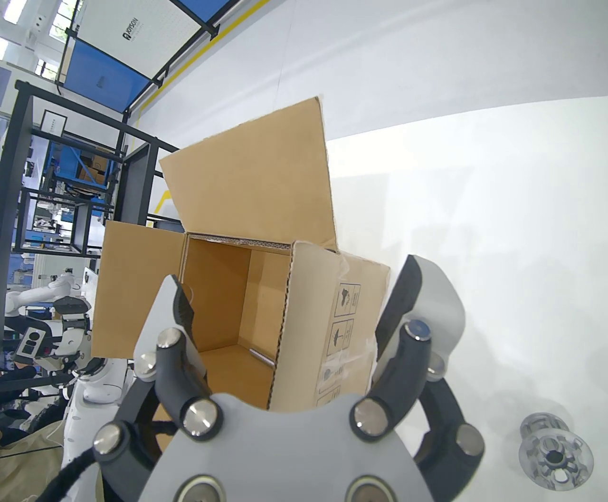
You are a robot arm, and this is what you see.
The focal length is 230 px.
1. Could you check if the point at [130, 301] is closer to the camera than 20cm? True or false?
false
2. how far past the point at [425, 364] is the thin metal rod at [262, 356], depth-wise
The camera's distance to the thin metal rod at [262, 356] is greater than its distance to the point at [425, 364] by 38.1cm.
3. How distant is the point at [115, 239] from the thin metal rod at [262, 356]?
Taking depth into account, the thin metal rod at [262, 356] and the point at [115, 239] are 32.5cm apart.
4. Given 500cm, is the point at [213, 49] nearer the camera than that? True or false?
true
5. Say how far the point at [425, 364] is from the point at [280, 81].
Going straight from the point at [425, 364] to the point at [280, 81] covers 186.7cm.
